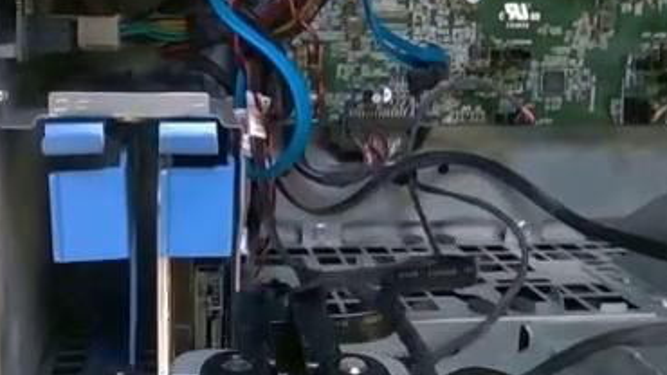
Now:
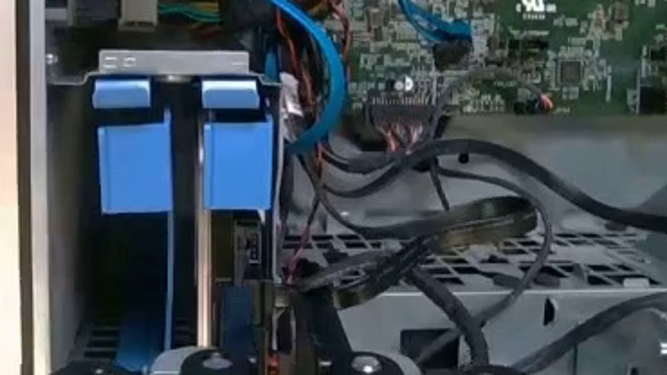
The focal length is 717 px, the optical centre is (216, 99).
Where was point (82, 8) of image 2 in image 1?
[33, 42]
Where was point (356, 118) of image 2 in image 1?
[332, 129]
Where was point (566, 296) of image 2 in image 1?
[542, 323]
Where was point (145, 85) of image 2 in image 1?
[98, 129]
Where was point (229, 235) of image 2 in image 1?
[189, 280]
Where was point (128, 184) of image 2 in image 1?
[82, 230]
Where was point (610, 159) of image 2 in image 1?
[592, 169]
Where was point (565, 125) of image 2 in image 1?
[547, 134]
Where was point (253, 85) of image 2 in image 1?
[212, 128]
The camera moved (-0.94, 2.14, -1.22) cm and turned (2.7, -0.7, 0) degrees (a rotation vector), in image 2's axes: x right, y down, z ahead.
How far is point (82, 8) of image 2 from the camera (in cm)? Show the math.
In image 1: (33, 42)
Lens distortion: small
With the camera's turn undone = (33, 42) rotated by (-2.7, 0.7, 0) degrees = (43, 76)
Parallax in y = 76 − 8 = 68 px
Pixels from centre = 76 − 99 = -23 px
Depth = (focal length × move down − pixels from centre × move ahead) ÷ parallax = (717 × 2.14 − (-23) × (-1.22)) ÷ 68 = (1534.38 − 28.06) ÷ 68 = 1506.32 ÷ 68 = 22.2 cm
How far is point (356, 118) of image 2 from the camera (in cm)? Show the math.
In image 1: (332, 129)
Lens distortion: small
With the camera's turn undone = (332, 129) rotated by (-2.7, 0.7, 0) degrees = (341, 163)
Parallax in y = 163 − 118 = 45 px
Pixels from centre = 163 − 99 = 64 px
Depth = (focal length × move down − pixels from centre × move ahead) ÷ parallax = (717 × 2.14 − 64 × (-1.22)) ÷ 45 = (1534.38 − (-78.08)) ÷ 45 = 1612.46 ÷ 45 = 35.8 cm
